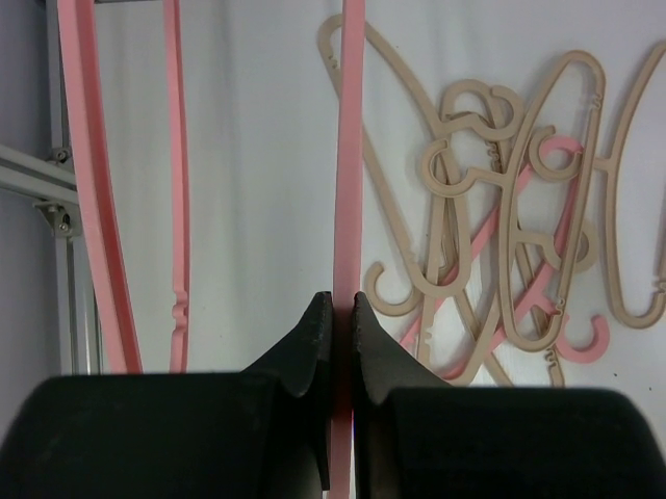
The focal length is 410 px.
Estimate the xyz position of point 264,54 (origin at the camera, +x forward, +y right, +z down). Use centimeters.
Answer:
(56.9, -10.4, -27.6)

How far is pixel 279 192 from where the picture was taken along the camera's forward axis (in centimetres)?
55.3

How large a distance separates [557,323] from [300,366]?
54.9 cm

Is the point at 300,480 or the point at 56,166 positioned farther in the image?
the point at 56,166

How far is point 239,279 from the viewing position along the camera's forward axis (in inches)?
21.38

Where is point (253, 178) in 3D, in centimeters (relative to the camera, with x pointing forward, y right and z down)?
(55.4, -11.6, -9.8)

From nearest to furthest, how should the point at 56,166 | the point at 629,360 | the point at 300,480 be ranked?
1. the point at 300,480
2. the point at 56,166
3. the point at 629,360

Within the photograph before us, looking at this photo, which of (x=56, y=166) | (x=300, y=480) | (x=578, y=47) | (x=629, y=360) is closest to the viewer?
(x=300, y=480)

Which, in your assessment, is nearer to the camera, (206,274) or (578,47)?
(206,274)

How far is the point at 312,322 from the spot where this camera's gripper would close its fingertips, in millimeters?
39

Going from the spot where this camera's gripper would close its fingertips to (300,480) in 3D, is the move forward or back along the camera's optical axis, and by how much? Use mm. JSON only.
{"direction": "back", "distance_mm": 93}

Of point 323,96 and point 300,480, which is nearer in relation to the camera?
point 300,480

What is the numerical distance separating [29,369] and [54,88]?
36.6 cm

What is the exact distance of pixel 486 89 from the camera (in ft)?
1.84

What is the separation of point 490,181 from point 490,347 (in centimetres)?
22.2

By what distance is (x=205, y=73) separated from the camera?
56.6 cm

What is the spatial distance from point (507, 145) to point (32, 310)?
649 mm

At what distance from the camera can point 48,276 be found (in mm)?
517

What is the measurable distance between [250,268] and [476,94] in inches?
15.53

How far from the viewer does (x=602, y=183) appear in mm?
562

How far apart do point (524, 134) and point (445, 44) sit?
17.1 cm

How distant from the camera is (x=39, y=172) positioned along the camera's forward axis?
459mm

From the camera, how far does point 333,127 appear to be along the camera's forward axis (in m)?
0.56

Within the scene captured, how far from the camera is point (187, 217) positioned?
21.58 inches

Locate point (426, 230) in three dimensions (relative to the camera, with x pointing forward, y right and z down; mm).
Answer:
(550, 119, -27)

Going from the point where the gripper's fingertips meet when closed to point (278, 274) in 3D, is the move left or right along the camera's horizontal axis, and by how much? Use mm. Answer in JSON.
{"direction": "left", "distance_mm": 81}

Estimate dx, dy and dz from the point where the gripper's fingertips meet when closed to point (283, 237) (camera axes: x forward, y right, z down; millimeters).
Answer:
(399, -75, -36)
